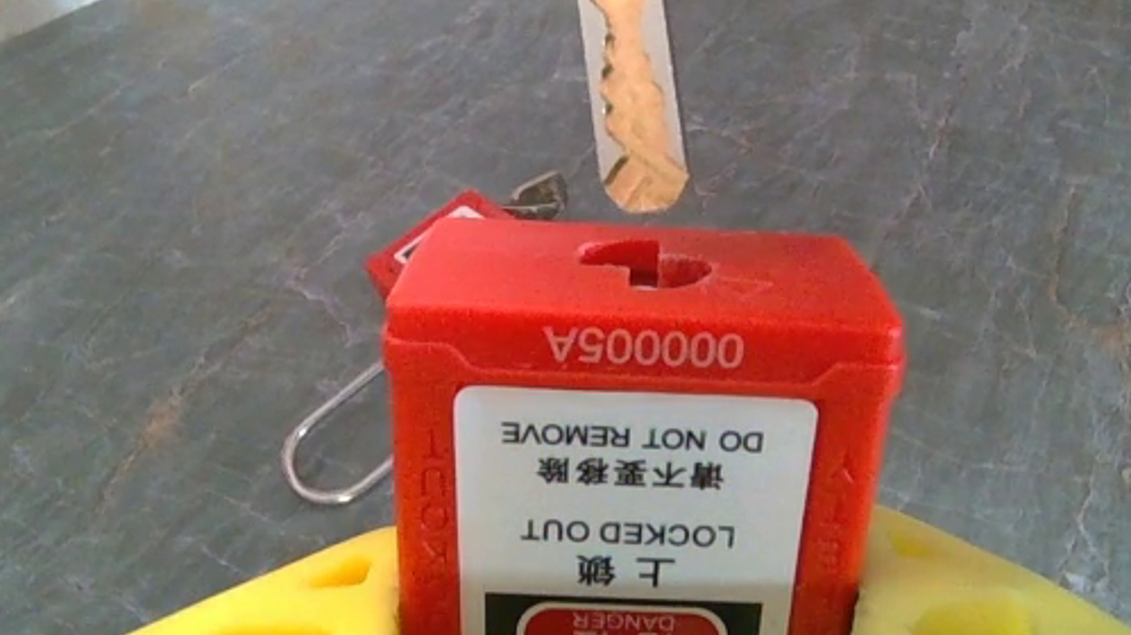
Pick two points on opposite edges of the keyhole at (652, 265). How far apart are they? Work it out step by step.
Physical size ~ 1.1 cm
Edge pixels: (583, 265), (708, 265)
Size in the image = 708 - 583 = 125 px
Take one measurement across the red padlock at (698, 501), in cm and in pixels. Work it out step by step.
Physical size ~ 3.7 cm
Edge pixels: (399, 488), (870, 509)
Size in the image = sqrt((870 - 399)**2 + (509 - 488)**2) = 471 px
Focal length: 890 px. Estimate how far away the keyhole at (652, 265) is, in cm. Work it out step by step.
Depth = focal length * physical size / size in the image = 890 * 1.1 / 125 = 7.8 cm
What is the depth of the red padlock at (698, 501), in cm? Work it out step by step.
Depth = focal length * physical size / size in the image = 890 * 3.7 / 471 = 7.0 cm
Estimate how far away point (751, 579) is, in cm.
7.2
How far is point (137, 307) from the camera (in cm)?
31.7
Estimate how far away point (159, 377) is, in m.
0.290
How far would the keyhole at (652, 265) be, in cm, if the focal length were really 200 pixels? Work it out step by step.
Depth = focal length * physical size / size in the image = 200 * 1.1 / 125 = 1.8 cm
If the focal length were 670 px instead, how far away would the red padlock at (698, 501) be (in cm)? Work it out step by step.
Depth = focal length * physical size / size in the image = 670 * 3.7 / 471 = 5.3 cm
